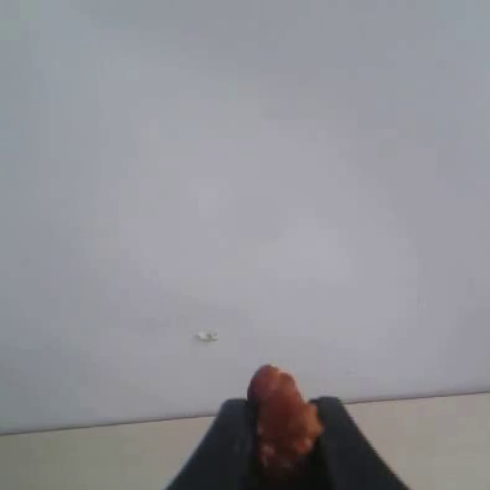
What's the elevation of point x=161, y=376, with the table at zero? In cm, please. roughly 7.8 cm
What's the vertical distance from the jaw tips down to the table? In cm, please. roughly 34.1 cm
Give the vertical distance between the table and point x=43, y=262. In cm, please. roughly 24.5 cm
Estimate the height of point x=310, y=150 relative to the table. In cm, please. roughly 26.6 cm
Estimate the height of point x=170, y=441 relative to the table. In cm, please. roughly 0.0 cm
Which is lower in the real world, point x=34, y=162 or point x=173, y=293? point x=173, y=293
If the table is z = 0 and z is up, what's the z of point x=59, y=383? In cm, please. roughly 9.1 cm
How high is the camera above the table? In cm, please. roughly 43.8 cm
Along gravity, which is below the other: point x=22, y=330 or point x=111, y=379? point x=111, y=379
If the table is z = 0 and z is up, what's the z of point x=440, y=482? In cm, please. roughly 0.0 cm
